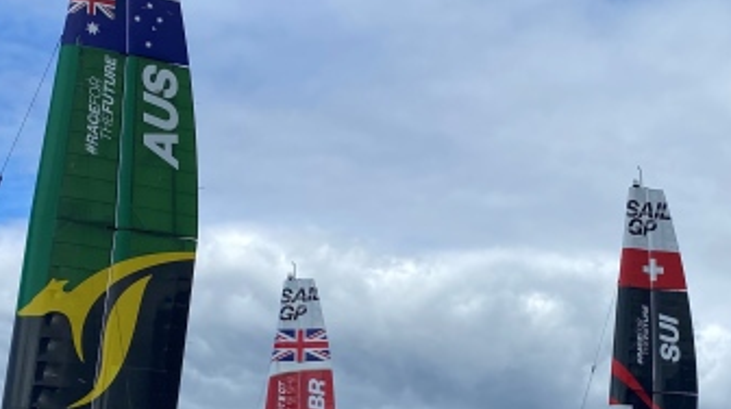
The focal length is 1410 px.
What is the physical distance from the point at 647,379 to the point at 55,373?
27.5 meters

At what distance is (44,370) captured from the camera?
33.1 meters

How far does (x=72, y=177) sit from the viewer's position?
33.6 meters

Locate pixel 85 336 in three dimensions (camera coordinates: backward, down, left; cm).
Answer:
(-3355, 311, 655)

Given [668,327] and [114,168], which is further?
[668,327]

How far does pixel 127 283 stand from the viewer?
34.0 metres

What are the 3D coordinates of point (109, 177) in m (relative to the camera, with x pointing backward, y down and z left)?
(-34.13, -0.62, 6.04)

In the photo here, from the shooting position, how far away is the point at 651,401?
5359 cm

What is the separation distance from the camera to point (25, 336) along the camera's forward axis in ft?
109

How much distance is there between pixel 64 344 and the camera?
3326 cm

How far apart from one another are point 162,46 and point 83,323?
7.01 metres

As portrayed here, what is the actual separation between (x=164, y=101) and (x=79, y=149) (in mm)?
2474

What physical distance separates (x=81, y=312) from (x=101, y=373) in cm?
152

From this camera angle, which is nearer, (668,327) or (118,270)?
(118,270)

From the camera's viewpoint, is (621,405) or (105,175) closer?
(105,175)

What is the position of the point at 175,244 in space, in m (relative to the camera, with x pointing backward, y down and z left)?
(-34.91, 1.00, 4.63)

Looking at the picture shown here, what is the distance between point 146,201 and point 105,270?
1.99 m

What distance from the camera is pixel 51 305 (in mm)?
33252

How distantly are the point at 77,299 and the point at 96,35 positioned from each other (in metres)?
6.27

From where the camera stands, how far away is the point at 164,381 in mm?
34511

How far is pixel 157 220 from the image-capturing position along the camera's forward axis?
114ft
